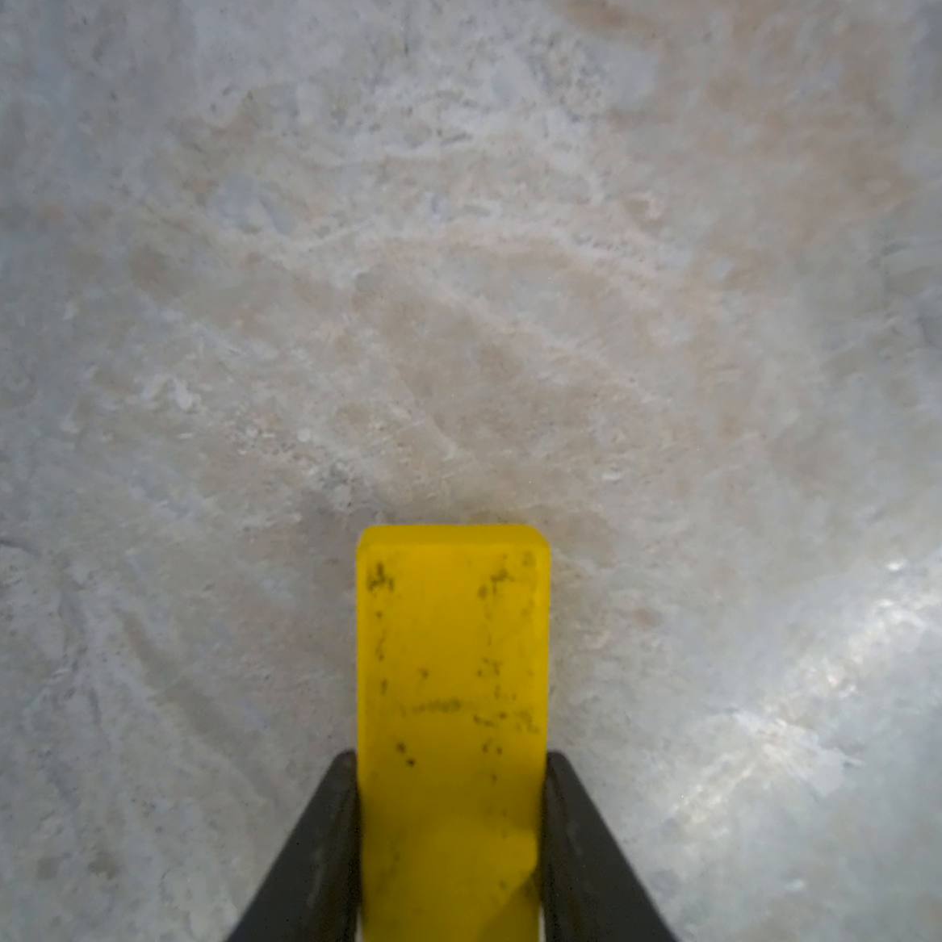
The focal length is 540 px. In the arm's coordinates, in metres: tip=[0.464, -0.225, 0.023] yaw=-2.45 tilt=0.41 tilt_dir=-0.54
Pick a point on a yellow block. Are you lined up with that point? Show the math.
Yellow block: pixel (450, 584)
Where the gripper would land: (453, 772)
Error right in the image ≈ 0.000 m
Error up in the image ≈ 0.035 m
Image right, in the arm's axes = (cos(yaw), sin(yaw)) = (cos(-2.45), sin(-2.45)) = (-0.770, -0.638)
Image up, in the arm's axes = (-sin(yaw), cos(yaw)) = (0.638, -0.770)
Move = error right × image right + error up × image up = 0.000 × (-0.770, -0.638) + 0.035 × (0.638, -0.770) = (0.022, -0.027) m
Target = tip + move = (0.464, -0.225) + (0.022, -0.027) = (0.486, -0.252) m
Length of the move = √(0.022² + (-0.027)²) = 0.035 m
Lined up (within 0.02 m)? 0.035 ≥ 0.02, so no
